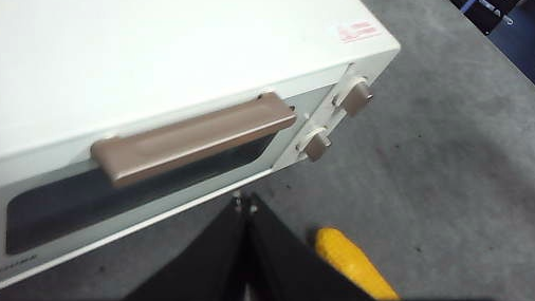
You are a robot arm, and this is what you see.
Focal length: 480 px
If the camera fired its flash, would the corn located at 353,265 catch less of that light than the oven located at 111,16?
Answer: Yes
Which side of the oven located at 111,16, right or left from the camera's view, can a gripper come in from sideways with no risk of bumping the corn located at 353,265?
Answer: Left
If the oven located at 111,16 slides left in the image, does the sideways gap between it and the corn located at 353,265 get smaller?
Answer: No
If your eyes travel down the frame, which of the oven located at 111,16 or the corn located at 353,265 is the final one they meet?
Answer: The corn
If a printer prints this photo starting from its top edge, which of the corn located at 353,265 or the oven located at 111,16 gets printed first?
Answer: The oven
